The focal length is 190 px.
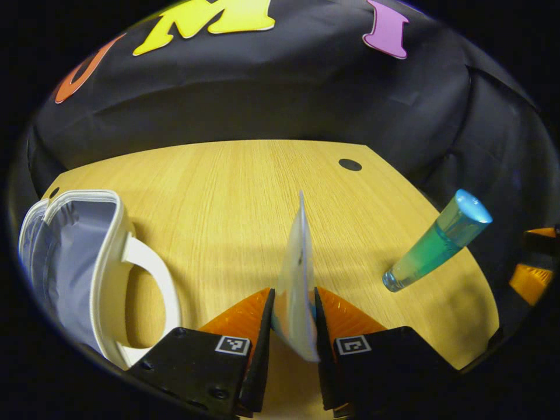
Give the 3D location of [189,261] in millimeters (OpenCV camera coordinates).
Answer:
(-103, 64, 185)

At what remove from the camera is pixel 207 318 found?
0.454ft

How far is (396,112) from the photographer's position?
37.3cm

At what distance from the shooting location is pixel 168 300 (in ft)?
0.381

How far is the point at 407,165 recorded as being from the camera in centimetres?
46.5

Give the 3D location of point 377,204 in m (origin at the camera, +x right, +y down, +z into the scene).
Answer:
(0.164, -0.011, 0.283)

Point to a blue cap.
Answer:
(465, 217)

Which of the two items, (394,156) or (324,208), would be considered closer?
(324,208)

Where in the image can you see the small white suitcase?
[99, 257]

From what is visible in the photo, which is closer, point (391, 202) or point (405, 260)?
point (405, 260)

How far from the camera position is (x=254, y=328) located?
83 millimetres

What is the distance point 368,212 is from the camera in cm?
26.7

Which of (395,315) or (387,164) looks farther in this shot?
(387,164)

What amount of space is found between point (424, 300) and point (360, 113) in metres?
0.484

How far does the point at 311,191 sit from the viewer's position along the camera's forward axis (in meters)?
0.294

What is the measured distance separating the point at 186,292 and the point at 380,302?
0.210m

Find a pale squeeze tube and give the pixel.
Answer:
(296, 274)

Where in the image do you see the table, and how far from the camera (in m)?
(228,192), 0.278 m

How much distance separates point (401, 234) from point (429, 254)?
0.137m

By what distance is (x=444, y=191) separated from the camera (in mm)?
436

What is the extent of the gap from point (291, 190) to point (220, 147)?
229mm
